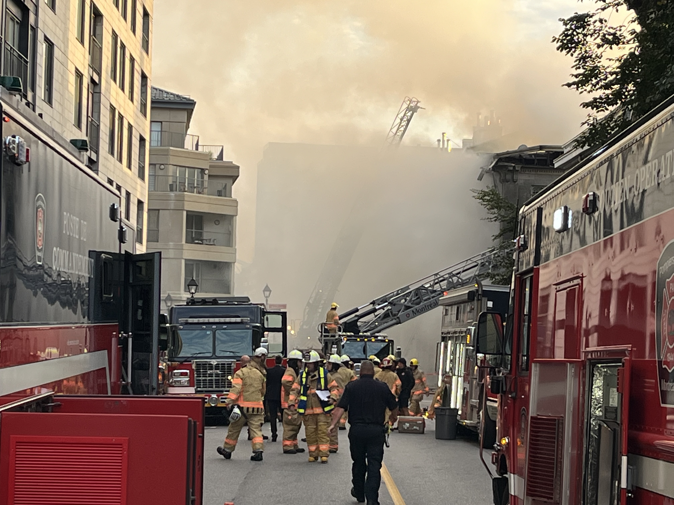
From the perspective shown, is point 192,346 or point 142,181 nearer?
point 192,346

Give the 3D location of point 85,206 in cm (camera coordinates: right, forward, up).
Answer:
(-213, 863, 39)

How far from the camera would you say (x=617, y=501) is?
532 cm

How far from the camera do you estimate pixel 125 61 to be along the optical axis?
42500mm

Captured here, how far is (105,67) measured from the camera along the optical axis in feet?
127

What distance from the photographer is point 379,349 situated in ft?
95.9

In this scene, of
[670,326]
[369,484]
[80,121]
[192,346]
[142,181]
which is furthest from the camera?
[142,181]

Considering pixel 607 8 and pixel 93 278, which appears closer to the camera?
pixel 93 278

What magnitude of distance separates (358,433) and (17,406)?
6.02 meters

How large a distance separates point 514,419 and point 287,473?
23.9 feet

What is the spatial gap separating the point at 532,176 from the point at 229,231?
75.4 feet

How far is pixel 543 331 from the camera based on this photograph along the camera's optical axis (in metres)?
7.43

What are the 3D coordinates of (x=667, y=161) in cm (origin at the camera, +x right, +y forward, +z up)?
(164, 507, 45)

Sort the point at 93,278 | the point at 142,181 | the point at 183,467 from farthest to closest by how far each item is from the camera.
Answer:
the point at 142,181 > the point at 93,278 > the point at 183,467

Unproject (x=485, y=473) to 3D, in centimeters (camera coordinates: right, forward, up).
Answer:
(224, 1541, -334)

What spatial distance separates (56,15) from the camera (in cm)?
3103

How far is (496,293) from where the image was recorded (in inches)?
815

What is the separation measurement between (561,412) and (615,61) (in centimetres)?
1376

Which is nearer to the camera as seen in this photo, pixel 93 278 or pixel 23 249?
pixel 23 249

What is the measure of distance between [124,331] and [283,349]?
17.2 m

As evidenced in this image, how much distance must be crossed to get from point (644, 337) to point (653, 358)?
169 mm

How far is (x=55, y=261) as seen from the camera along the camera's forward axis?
7.45m

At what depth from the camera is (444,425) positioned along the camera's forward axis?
21781 millimetres
